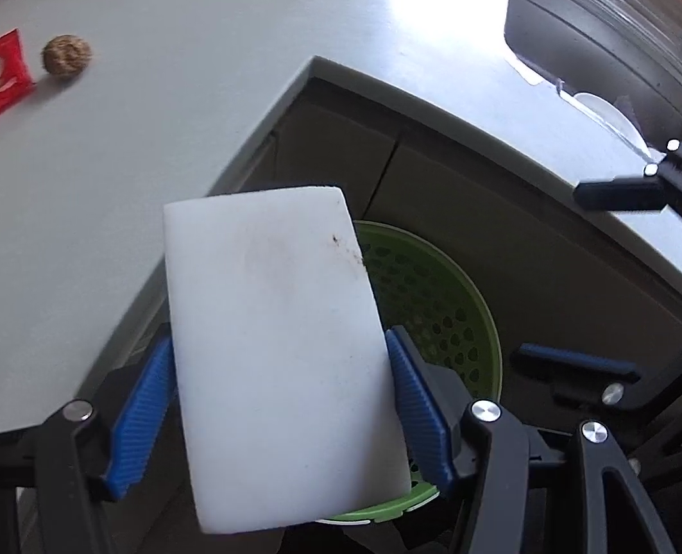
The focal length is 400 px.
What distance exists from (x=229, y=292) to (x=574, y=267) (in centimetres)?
29.9

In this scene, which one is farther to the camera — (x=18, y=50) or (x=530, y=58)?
(x=530, y=58)

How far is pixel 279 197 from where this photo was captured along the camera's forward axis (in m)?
0.118

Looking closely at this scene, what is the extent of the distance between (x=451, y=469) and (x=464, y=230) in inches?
11.29

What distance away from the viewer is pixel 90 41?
0.666 feet

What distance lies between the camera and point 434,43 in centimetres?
24.9

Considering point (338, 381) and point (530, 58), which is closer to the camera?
point (338, 381)

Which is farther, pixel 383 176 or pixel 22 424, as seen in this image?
pixel 383 176

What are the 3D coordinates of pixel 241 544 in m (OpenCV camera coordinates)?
(-0.207, 0.649, 0.768)

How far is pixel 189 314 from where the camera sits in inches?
3.92

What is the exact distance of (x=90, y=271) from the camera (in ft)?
0.503

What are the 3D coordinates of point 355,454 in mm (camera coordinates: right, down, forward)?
(5, 47, 97)

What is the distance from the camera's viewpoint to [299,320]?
0.349ft

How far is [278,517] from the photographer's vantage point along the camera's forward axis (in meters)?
0.088

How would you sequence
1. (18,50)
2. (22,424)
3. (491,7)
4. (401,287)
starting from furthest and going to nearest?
(401,287) > (491,7) > (18,50) > (22,424)

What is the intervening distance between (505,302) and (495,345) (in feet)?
0.201

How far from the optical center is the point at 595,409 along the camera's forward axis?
0.354 ft

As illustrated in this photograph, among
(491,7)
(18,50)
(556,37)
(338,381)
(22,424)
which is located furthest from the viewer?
(556,37)

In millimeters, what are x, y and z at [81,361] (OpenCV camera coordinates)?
(-108, 39, 140)

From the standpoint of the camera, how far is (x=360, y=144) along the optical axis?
0.295 metres

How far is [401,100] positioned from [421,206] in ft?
0.390

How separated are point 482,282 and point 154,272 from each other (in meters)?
0.314

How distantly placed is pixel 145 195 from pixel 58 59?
120 mm
